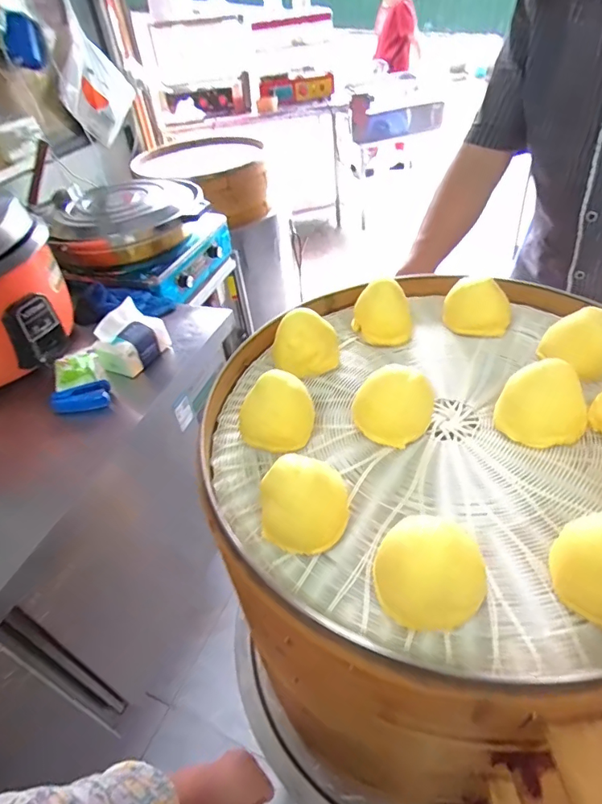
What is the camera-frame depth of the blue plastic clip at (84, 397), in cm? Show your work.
Opposite edges: (50, 407), (110, 392)
True size across the line of sight ≈ 11.6 cm
Apparent size = √((110 − 50)² + (407 − 392)²) = 62 px
Focal length ≈ 470 px
Distance = focal length × true size / apparent size = 470 × 11.6 / 62 = 87.9 cm
